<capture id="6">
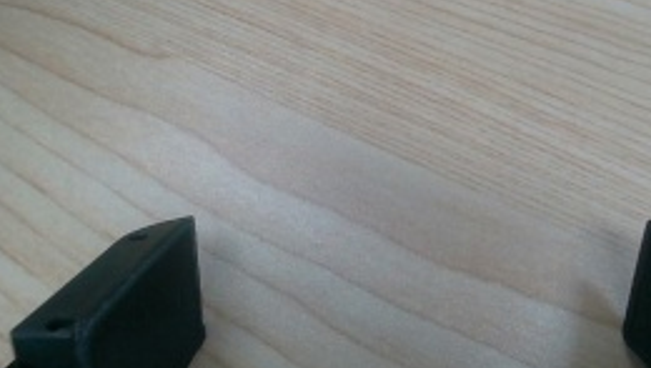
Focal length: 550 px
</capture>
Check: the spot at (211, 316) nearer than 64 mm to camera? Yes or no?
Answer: No.
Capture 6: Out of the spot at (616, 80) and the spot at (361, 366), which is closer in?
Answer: The spot at (361, 366).
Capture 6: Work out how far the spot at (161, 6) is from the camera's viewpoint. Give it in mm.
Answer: 150 mm.
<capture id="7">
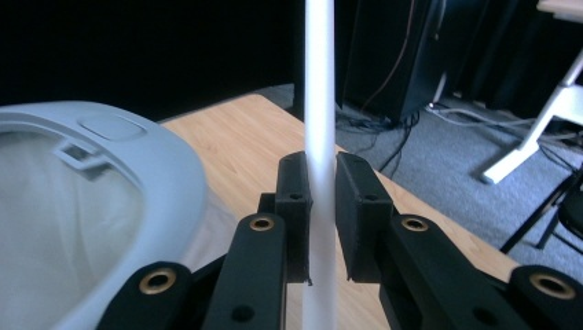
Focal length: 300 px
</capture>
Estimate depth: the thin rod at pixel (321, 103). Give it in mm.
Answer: 97 mm.
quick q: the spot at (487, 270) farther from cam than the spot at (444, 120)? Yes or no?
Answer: No.
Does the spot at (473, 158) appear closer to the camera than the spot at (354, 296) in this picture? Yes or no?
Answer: No.
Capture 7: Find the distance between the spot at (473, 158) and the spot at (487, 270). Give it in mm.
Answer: 1375 mm.
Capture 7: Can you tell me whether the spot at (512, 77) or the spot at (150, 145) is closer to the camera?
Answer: The spot at (150, 145).
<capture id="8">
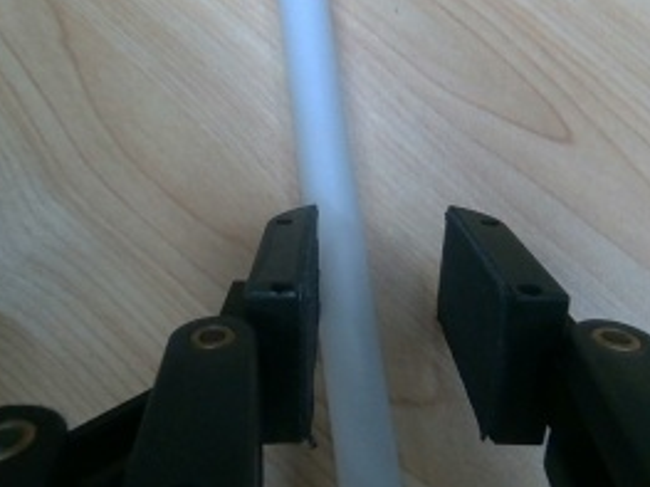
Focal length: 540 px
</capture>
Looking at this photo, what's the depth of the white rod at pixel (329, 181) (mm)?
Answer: 117 mm.
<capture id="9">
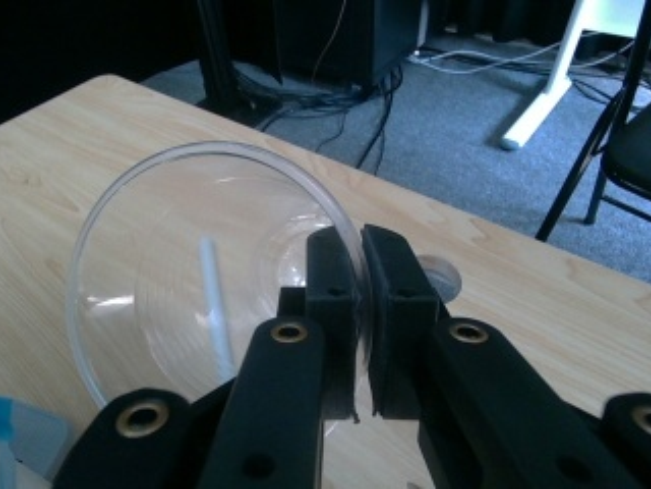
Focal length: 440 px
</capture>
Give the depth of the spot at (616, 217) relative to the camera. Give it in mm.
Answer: 1222 mm.
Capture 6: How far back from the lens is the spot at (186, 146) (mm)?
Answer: 125 mm.
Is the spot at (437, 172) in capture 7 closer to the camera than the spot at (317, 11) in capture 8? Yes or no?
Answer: No.
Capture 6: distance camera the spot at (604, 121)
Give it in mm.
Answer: 122 mm.
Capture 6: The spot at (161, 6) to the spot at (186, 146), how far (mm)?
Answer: 47 mm.
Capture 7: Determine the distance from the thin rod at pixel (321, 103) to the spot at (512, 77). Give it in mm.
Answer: 2112 mm.
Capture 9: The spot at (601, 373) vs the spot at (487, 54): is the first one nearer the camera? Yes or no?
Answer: Yes.
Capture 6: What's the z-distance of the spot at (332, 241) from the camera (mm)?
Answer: 110 mm.
